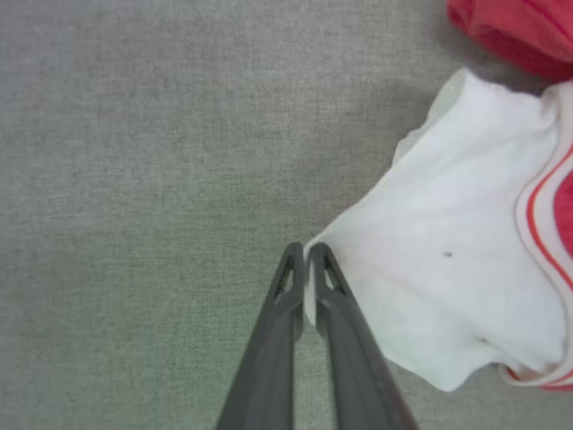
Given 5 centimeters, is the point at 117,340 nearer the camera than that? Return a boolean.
false
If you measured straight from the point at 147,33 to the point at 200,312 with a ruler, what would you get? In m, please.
About 0.118 meters.
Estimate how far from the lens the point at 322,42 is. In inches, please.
Around 4.7 inches.
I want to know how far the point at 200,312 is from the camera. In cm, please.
The depth is 12.2 centimeters.
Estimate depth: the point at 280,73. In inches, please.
The camera is 4.7 inches from the point at 280,73.
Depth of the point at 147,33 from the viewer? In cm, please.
Close to 12.2 centimeters.
